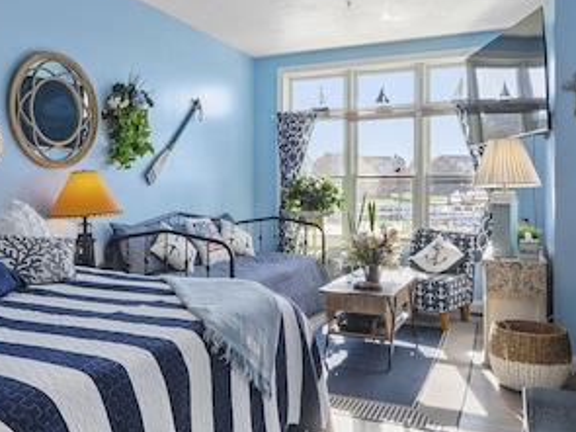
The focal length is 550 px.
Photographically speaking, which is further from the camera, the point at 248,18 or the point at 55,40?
the point at 248,18

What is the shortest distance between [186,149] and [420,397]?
111 inches

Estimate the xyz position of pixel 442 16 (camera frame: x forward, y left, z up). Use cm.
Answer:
(471, -132, 174)

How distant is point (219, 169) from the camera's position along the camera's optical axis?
546cm

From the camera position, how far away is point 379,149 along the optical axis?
5.88 m

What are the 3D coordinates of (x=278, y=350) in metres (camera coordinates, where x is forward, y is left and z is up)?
(2.07, 0.04, -0.48)

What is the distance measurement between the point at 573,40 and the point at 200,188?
10.5ft

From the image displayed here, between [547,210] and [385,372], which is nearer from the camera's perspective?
[385,372]

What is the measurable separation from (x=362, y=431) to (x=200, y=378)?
1.46 metres

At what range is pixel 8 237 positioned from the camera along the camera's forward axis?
2387 mm

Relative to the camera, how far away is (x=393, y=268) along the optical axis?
471cm

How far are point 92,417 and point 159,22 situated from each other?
3.82m

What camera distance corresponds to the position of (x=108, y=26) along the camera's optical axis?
388 centimetres

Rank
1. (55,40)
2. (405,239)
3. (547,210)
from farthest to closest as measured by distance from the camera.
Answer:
1. (405,239)
2. (547,210)
3. (55,40)

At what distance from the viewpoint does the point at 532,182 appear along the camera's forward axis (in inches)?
150

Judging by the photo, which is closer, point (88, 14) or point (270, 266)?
point (88, 14)

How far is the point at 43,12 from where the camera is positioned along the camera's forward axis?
334 cm

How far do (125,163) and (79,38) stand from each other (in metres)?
0.97

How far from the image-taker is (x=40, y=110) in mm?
3358

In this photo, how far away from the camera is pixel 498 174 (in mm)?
3836

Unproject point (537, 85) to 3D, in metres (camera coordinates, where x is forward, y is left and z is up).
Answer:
(3.95, -1.75, 0.94)

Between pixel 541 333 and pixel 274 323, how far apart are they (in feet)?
7.02

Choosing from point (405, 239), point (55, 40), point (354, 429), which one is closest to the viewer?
point (354, 429)
